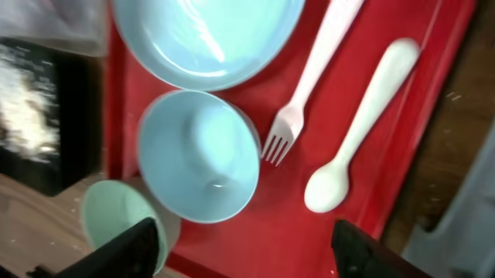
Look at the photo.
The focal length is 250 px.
### The pale blue-white bowl at (203, 42): how do the jaws need to move on all three axes to get there?
40 millimetres left / 55 millimetres up / 179 millimetres forward

### How far ahead of your fingertips is the white fork, counting only the way the gripper faces?
135 millimetres

### gripper to the white fork: go left or go right?
Right

